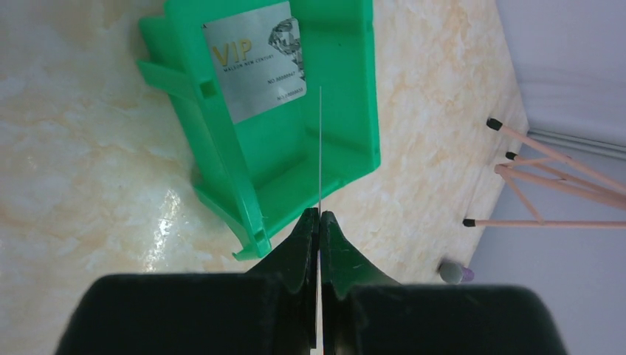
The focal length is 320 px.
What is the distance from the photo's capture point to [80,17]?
0.159 m

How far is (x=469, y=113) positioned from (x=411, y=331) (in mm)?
607

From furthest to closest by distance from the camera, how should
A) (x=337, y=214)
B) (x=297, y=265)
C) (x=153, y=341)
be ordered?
1. (x=337, y=214)
2. (x=297, y=265)
3. (x=153, y=341)

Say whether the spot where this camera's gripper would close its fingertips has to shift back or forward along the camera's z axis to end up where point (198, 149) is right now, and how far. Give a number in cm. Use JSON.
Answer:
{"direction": "forward", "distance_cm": 6.8}

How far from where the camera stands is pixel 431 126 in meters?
0.473

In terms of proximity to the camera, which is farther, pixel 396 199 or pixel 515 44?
pixel 515 44

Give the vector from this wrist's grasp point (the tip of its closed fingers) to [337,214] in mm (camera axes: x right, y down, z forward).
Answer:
(23, 24, 227)

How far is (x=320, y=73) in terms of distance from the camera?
0.235 meters

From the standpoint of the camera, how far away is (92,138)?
179 mm

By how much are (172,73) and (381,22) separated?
0.243 meters

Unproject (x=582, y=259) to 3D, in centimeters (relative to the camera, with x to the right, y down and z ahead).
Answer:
(69.9, 21.8, 83.5)

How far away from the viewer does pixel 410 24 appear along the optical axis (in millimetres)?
354

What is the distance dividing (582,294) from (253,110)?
3.306 ft

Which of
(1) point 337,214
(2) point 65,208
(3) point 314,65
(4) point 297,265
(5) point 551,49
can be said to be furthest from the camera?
(5) point 551,49

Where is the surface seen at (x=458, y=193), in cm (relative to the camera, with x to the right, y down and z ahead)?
(29.2, 3.3, 66.5)

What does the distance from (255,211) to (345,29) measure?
124mm

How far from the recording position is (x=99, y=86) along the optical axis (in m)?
0.174

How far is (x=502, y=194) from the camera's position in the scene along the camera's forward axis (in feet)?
3.185

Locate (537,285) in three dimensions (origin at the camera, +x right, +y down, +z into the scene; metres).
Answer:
(0.611, 0.302, 0.881)

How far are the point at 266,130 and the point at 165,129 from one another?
0.077 metres

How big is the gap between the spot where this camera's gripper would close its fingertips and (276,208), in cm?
11.4

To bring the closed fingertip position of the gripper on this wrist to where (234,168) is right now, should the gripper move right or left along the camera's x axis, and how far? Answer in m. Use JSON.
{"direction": "left", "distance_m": 0.042}

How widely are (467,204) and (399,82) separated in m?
0.472

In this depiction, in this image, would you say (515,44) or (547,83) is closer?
(515,44)

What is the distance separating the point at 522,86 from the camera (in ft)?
2.377

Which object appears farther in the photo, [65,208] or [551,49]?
[551,49]

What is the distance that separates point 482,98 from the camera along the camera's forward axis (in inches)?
22.87
